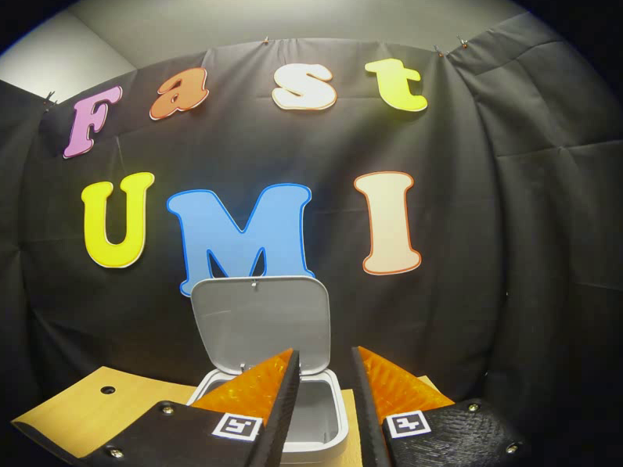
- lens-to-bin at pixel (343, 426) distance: 19.6 centimetres
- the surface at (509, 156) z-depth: 55.5 centimetres
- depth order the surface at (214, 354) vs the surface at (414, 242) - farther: The surface at (414, 242)
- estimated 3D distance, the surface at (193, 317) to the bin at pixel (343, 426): 48.4 centimetres
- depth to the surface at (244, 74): 57.3 centimetres
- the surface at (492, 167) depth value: 61.4 centimetres
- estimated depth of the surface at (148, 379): 52.3 centimetres
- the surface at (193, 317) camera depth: 54.9 centimetres
